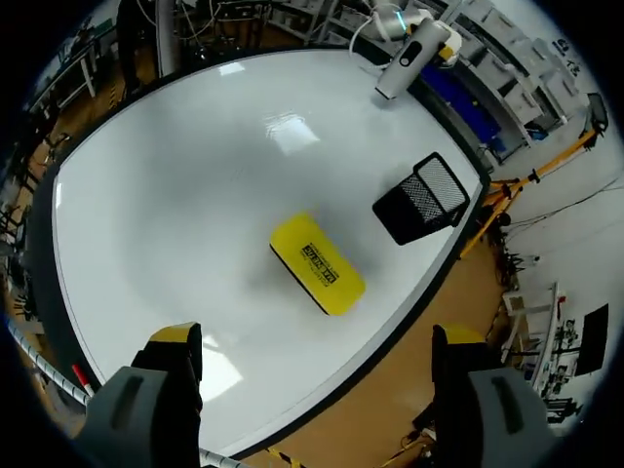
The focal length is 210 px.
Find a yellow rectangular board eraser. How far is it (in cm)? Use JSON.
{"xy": [304, 249], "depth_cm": 20.7}
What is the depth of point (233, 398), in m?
0.162
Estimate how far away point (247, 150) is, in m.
0.248
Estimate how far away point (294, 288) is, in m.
0.219
